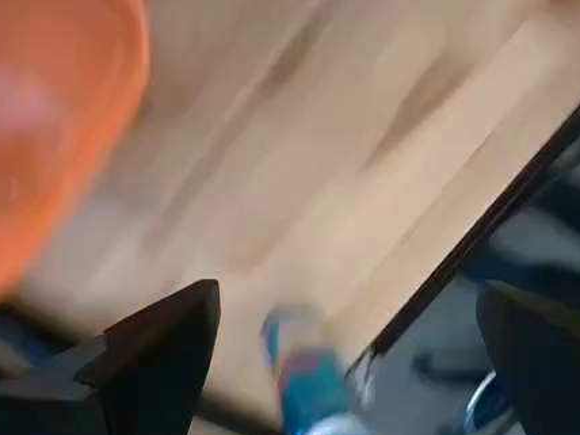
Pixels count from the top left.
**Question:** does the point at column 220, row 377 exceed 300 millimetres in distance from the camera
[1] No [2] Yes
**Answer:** 2

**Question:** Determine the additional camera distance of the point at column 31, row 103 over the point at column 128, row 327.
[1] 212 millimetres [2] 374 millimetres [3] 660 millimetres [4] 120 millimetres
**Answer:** 1

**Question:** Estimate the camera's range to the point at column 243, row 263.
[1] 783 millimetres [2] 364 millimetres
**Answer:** 2

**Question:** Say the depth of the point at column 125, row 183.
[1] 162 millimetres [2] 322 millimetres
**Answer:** 2

